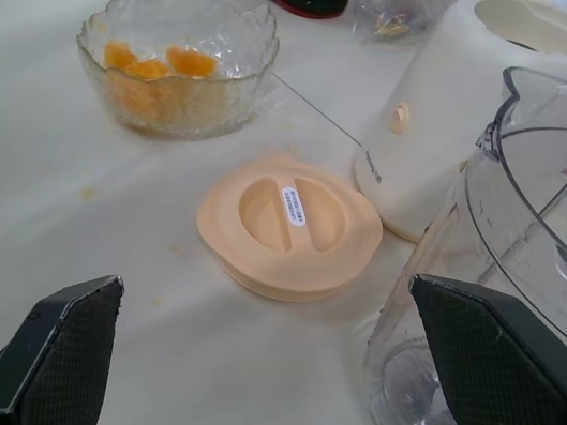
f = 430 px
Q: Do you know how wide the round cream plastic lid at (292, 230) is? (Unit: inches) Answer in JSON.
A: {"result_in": 4.9}
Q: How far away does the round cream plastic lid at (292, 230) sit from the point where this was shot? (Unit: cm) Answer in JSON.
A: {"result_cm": 30.3}
